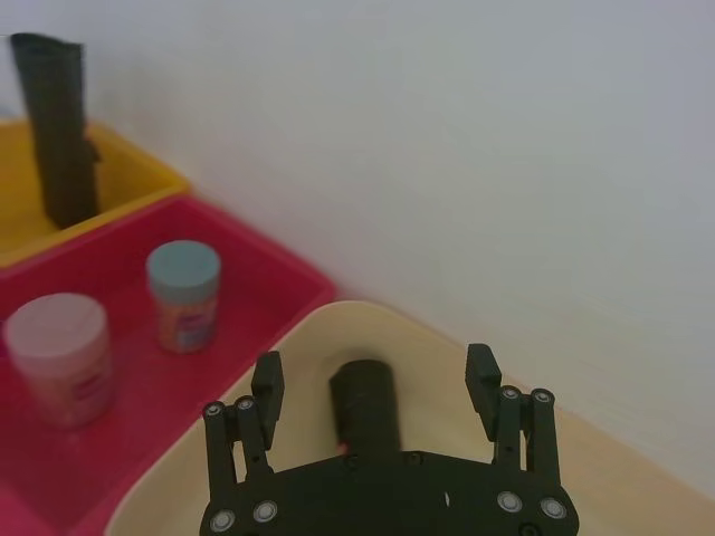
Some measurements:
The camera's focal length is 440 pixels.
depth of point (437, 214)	30.5 centimetres
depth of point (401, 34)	25.9 centimetres
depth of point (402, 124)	28.7 centimetres
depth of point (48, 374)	24.6 centimetres
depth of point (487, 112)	25.3 centimetres
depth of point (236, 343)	36.9 centimetres
